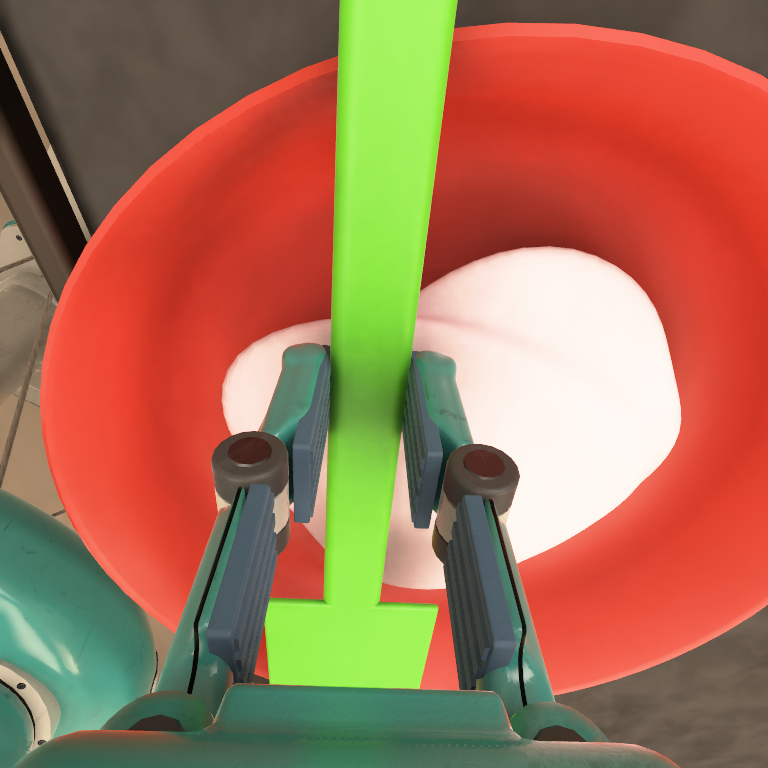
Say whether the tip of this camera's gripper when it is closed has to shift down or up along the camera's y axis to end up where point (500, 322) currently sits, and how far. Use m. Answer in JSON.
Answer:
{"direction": "up", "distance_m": 0.029}

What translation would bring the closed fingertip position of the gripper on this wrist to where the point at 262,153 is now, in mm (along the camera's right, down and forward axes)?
(-29, -71, 3)

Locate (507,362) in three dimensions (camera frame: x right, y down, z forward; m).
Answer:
(0.041, -0.007, 0.168)

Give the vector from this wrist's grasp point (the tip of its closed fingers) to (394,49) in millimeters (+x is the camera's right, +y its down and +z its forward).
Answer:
(7, -71, -41)

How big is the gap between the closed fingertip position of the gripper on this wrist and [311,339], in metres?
0.041

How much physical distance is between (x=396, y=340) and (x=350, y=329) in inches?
0.48

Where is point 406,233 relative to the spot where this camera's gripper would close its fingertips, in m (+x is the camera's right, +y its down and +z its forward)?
(0.010, -0.042, -0.021)

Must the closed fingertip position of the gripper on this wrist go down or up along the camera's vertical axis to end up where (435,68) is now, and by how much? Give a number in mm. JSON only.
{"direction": "up", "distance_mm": 69}

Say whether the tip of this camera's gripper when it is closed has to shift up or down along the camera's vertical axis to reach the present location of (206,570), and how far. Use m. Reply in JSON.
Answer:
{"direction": "down", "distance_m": 0.024}

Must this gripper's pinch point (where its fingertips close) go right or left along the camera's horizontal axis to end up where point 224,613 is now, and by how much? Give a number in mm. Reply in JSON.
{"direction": "left", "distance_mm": 19}

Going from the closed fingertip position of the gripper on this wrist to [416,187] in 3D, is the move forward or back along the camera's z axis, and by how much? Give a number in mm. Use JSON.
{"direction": "back", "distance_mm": 27}

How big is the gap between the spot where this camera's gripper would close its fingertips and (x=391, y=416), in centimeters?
1.0

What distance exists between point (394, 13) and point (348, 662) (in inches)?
8.84

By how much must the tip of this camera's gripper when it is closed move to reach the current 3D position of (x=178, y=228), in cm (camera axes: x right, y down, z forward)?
(-5.7, -5.5, 1.6)

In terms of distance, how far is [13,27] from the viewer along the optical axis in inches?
7.12

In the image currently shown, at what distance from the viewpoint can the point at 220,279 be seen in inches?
7.81

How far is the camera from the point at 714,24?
181 millimetres

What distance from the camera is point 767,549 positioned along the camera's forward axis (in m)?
0.220

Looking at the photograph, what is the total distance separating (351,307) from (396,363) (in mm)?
20

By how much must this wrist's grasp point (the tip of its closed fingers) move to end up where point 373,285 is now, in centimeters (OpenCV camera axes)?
(0.2, -3.2, -1.5)
